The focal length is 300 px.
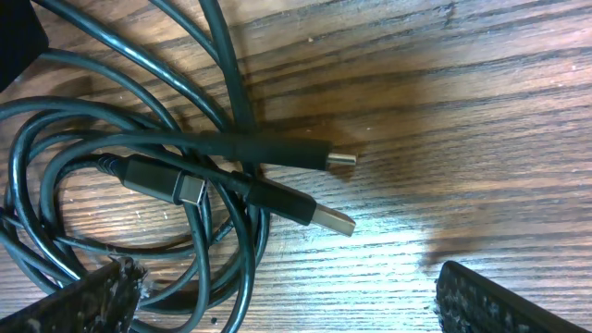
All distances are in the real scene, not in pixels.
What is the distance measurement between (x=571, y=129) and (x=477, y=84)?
0.093ft

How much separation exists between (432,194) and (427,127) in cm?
2.2

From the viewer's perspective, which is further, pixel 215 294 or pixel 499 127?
pixel 215 294

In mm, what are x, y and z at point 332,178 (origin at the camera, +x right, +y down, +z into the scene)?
(13, 5, 101)

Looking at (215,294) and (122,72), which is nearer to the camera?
(122,72)

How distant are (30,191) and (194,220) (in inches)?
3.28

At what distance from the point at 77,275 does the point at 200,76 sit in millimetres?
112

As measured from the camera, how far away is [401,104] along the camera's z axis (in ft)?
0.29

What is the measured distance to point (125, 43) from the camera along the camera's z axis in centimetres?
9.5

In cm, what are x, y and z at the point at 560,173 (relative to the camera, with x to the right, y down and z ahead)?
(7.8, 0.2, 8.7)

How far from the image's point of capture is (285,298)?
0.12 meters

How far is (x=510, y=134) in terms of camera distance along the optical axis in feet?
0.28

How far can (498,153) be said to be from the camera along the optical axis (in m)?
0.09

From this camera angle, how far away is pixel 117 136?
104mm

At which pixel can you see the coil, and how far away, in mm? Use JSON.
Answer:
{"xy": [48, 198], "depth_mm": 126}

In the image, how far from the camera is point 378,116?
0.09 metres

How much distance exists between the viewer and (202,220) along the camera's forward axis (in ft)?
0.37

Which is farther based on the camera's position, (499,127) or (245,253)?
(245,253)
